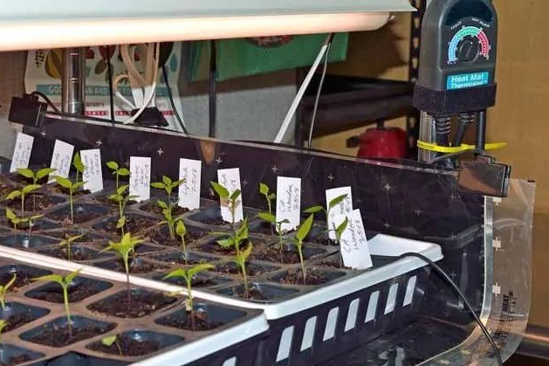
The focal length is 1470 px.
Give me the range from the camera to the green cloth.
=> 2.47 meters
Kindly provide the distance between the green cloth located at (261, 54) and the metal pipe located at (73, 80).
=> 0.45 meters
Check which of the red object and the metal pipe is farther from the camera.
=> the red object
